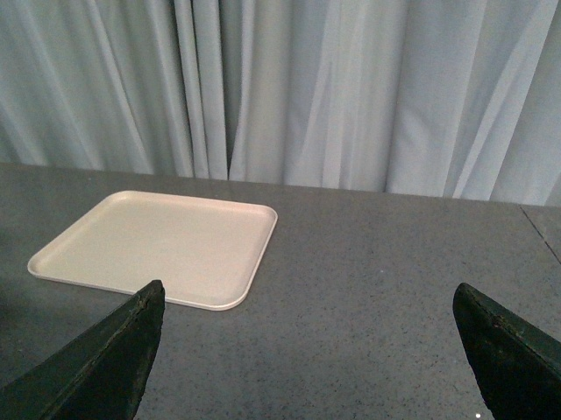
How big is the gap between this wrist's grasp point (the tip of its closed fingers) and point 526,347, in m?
0.05

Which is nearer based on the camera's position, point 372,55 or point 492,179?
point 372,55

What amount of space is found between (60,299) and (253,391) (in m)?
0.27

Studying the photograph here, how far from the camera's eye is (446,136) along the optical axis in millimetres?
547

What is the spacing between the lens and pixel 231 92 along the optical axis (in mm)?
601

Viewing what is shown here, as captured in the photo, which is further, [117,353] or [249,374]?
[249,374]

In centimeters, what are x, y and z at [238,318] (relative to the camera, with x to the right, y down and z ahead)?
(-4.8, 11.9, 40.0)

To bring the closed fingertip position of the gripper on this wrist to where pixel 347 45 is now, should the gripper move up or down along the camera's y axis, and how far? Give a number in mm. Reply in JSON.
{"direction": "up", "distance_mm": 272}

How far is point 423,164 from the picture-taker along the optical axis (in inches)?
23.25

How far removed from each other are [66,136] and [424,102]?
685 mm

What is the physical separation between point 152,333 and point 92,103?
0.72 m

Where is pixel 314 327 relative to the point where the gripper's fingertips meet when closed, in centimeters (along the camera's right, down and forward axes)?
(2.9, 10.4, 28.8)

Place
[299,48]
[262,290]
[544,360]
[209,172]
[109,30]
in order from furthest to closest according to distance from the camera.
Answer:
[209,172], [109,30], [299,48], [262,290], [544,360]

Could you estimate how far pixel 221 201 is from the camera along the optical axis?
60.5 cm

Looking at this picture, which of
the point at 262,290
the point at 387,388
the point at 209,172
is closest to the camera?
the point at 387,388

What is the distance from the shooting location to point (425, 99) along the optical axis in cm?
52.6

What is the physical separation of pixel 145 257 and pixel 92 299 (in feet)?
0.29

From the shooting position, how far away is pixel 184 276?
0.46m

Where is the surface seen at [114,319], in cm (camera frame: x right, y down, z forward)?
(-3.8, 2.4, 8.0)

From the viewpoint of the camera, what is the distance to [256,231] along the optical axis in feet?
1.79

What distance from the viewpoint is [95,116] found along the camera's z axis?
0.69 m

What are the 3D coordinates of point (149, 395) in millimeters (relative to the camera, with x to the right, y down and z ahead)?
(-123, 170, 324)

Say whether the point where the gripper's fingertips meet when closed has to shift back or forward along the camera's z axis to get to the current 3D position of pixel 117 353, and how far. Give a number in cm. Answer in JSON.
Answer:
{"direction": "back", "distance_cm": 2.6}

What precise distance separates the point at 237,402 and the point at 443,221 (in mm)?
425

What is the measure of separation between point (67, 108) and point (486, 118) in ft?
2.40

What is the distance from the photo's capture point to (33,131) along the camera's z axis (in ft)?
2.42

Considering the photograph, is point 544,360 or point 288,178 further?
point 288,178
